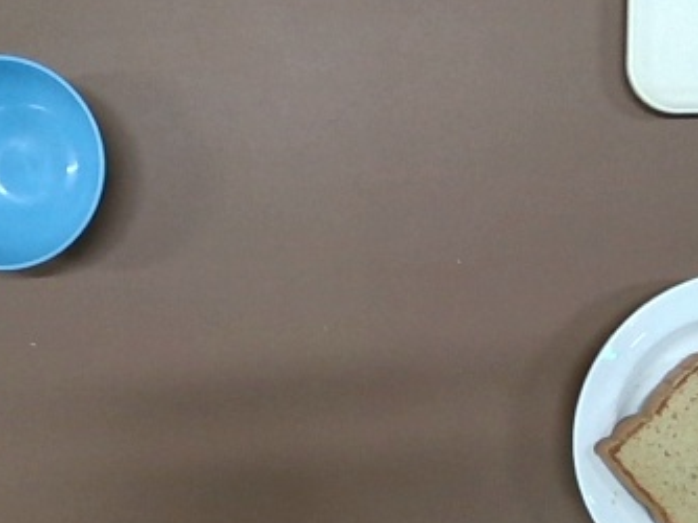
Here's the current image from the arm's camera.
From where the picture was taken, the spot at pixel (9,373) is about 55.0 centimeters away.
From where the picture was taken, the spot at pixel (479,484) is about 57.3 centimeters away.
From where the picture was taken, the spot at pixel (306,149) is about 55.0 centimeters away.
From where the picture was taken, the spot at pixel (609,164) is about 56.1 centimeters away.
